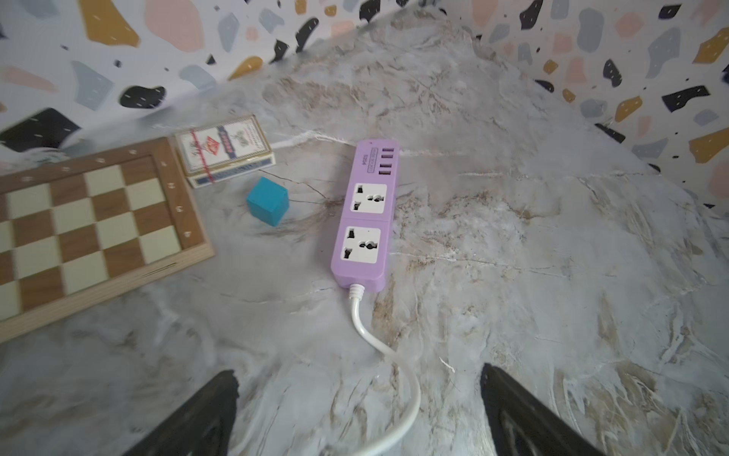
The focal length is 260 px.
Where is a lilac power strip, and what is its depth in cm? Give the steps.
Location: (365, 224)
Opposite edges: (342, 211), (392, 217)
Apparent size = √((392 − 342)² + (217 − 211)²) = 50 px
True size ≈ 5.0 cm
Distance from the camera = focal length × true size ÷ apparent size = 260 × 5.0 ÷ 50 = 26.0 cm
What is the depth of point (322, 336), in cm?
23.3
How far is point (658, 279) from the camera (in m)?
0.329
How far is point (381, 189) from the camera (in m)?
0.263
